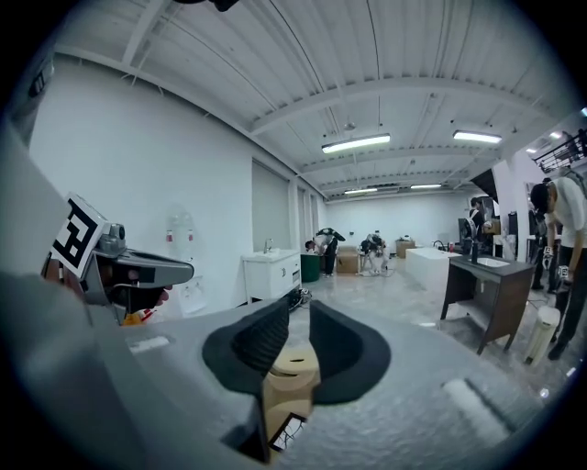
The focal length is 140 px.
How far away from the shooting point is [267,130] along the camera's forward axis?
215.2 centimetres

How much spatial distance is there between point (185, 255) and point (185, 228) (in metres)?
0.26

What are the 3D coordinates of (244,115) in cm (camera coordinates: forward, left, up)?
(173.0, 80.5, 181.4)

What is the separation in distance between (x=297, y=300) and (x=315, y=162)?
3269mm

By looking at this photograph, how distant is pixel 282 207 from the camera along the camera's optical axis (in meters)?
3.38

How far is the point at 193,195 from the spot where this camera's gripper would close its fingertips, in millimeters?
1748

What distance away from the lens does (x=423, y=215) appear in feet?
13.97

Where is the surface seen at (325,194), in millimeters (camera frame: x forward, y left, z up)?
(5419, -1177, 1484)

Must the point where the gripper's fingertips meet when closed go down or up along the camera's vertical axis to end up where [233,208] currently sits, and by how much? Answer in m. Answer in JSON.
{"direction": "up", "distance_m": 0.372}

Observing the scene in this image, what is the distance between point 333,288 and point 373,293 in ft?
2.55

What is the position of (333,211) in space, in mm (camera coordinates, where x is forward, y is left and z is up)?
(5700, -1579, 819)

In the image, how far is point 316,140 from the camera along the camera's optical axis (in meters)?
2.54

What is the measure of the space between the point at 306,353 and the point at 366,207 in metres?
5.58

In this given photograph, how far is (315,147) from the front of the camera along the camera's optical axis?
2778 millimetres

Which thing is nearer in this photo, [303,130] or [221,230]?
[221,230]

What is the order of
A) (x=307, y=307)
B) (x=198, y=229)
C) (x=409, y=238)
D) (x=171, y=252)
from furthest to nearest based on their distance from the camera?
1. (x=409, y=238)
2. (x=307, y=307)
3. (x=198, y=229)
4. (x=171, y=252)

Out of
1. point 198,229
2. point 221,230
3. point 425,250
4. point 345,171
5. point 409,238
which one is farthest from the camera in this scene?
point 409,238

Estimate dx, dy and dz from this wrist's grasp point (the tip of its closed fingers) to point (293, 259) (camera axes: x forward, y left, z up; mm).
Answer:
(2279, 42, -440)

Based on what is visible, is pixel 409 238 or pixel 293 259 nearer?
pixel 293 259

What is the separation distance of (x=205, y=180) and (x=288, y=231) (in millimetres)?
2395

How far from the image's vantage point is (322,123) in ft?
6.68

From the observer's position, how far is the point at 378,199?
16.215 feet

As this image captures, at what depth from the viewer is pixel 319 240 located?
11.084ft

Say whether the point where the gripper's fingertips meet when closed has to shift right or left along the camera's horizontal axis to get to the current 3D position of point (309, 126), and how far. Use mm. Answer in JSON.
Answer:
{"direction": "right", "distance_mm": 248}

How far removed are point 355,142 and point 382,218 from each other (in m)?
3.87

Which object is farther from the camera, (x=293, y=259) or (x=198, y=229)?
(x=293, y=259)

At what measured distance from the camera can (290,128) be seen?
2166 mm
